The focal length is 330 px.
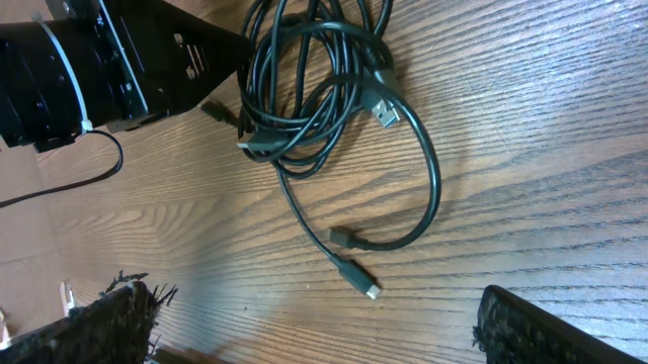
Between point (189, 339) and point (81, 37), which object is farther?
point (189, 339)

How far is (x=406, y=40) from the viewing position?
0.184 meters

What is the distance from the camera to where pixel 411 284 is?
0.683ft

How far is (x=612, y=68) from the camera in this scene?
0.443 feet

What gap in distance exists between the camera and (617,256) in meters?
0.144

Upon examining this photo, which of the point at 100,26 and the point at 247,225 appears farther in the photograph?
the point at 247,225

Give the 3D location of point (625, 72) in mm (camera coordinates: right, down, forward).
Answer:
(124, -44, 133)

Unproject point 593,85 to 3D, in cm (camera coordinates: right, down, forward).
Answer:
(11.7, -4.1, 13.9)

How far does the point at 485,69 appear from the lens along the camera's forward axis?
163 millimetres

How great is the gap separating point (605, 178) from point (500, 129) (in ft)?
0.156

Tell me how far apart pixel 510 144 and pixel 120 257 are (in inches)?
21.49

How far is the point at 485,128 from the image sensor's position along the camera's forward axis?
16.7 centimetres

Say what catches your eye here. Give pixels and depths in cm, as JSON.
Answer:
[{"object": "silvery-tipped plug", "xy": [385, 111], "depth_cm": 18.9}, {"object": "small plug", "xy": [344, 238], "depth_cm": 22.8}]

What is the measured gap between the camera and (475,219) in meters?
0.178

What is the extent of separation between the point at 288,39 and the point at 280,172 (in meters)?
0.095

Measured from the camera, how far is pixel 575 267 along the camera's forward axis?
6.07 inches

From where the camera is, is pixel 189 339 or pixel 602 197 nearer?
pixel 602 197

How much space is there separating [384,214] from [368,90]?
0.079 m
